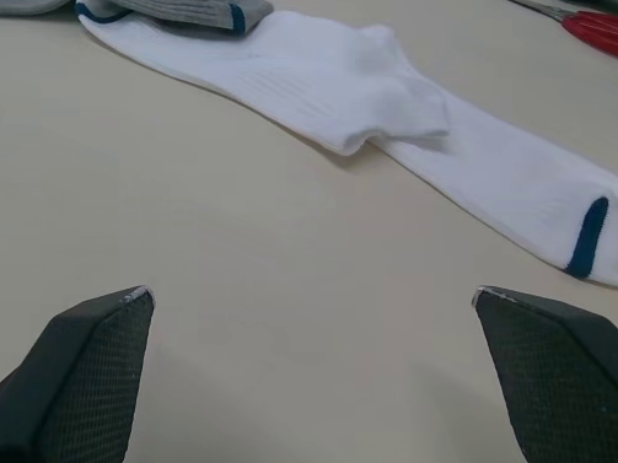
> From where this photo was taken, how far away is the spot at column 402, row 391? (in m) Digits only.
0.123
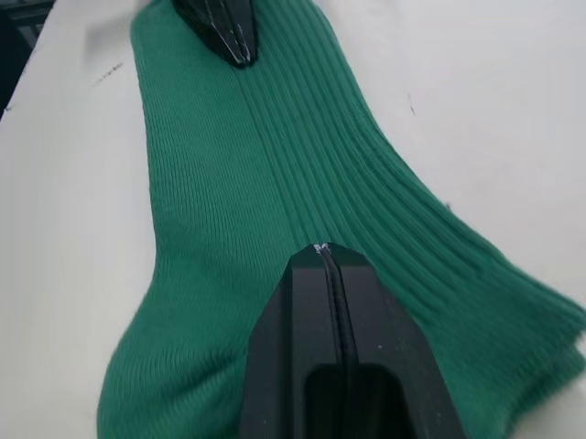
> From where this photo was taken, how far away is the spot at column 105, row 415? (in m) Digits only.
0.078
